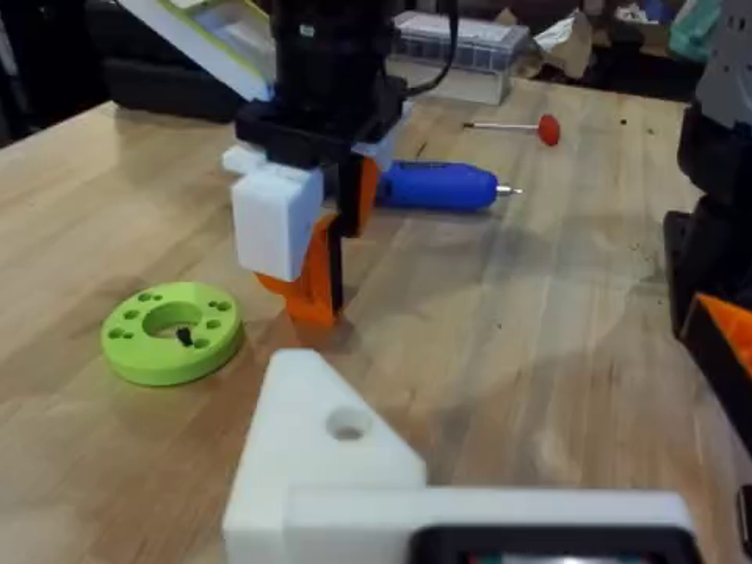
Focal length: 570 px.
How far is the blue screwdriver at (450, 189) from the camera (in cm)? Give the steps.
Real size ≈ 4.4 cm
Opposite edges: (449, 210), (452, 163)
Size in the image = √((452 - 449)² + (210 - 163)²) = 47 px
Distance from the camera = focal length · real size / size in the image = 570 · 4.4 / 47 = 53.4 cm
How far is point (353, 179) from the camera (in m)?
0.357
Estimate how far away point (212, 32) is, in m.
0.311
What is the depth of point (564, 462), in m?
0.336
